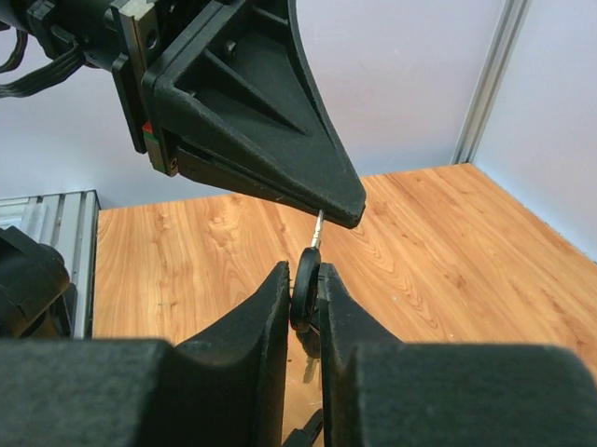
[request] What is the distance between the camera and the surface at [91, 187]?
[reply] 26.0 inches
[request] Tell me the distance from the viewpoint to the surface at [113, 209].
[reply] 24.9 inches
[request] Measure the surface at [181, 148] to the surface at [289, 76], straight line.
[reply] 2.0 inches
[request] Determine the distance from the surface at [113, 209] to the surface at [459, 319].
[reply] 20.7 inches
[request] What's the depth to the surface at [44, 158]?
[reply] 24.0 inches
